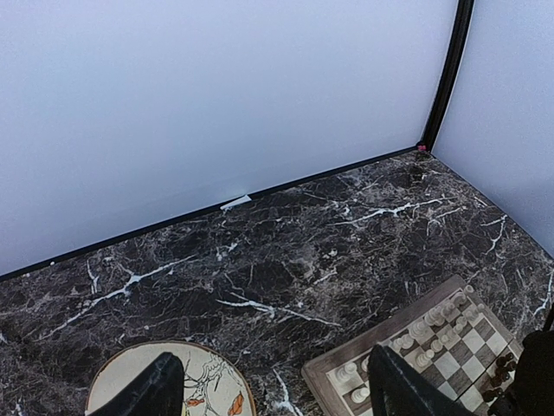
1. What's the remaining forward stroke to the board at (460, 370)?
Looks like 4.6 inches.
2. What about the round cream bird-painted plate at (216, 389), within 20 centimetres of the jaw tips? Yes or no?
No.
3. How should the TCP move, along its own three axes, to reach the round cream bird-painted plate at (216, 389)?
Go 2.5 inches to the left, 8.5 inches down and 4.7 inches forward.
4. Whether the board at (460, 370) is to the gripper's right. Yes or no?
Yes.
